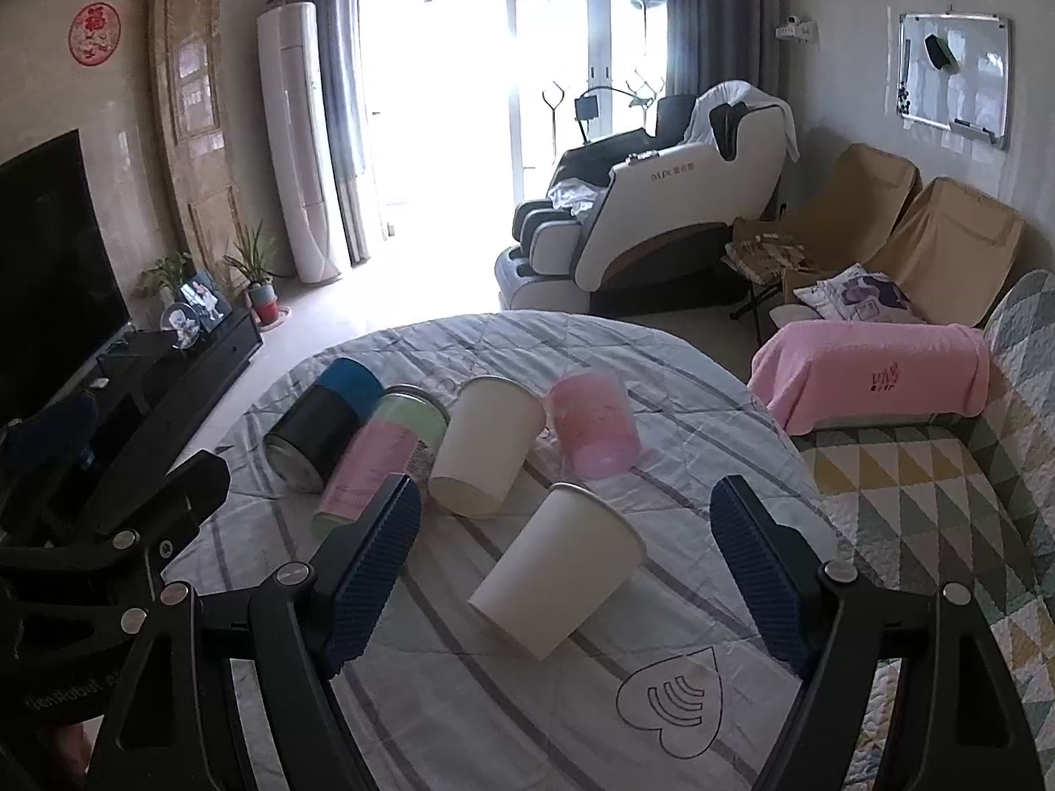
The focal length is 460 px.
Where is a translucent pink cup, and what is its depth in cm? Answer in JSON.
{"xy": [590, 409], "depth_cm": 33.0}
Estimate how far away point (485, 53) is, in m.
2.468
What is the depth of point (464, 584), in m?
0.260
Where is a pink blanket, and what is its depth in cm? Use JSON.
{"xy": [815, 372], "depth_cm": 73.6}
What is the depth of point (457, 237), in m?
2.892
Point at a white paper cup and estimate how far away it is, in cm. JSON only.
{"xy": [578, 549], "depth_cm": 21.9}
